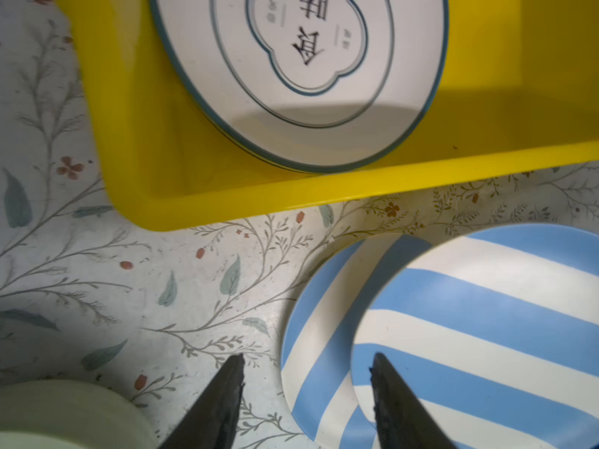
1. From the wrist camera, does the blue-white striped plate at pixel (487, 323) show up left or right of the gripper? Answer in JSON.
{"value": "right"}
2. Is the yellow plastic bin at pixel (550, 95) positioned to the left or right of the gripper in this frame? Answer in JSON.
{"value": "right"}
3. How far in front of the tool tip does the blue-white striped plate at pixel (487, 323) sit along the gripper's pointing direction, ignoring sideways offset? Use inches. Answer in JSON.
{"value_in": 2.5}
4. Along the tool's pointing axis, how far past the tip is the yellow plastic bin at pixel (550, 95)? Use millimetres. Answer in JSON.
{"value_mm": 207}
